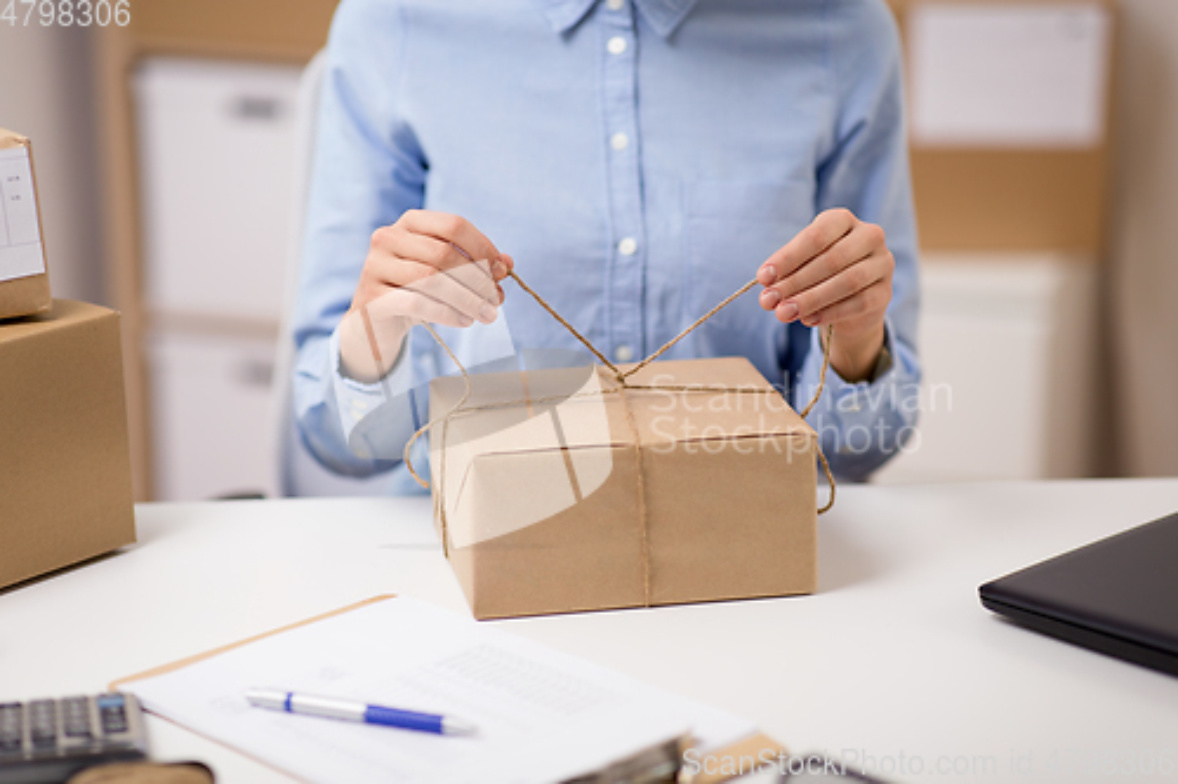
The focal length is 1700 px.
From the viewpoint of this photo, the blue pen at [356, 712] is seven hundred sixty-three millimetres away.
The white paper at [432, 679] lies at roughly eight hundred millimetres from the camera.
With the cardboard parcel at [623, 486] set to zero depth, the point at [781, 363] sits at three hundred fifty-four millimetres.
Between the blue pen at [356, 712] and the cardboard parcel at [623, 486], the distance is one hundred eighty-two millimetres.
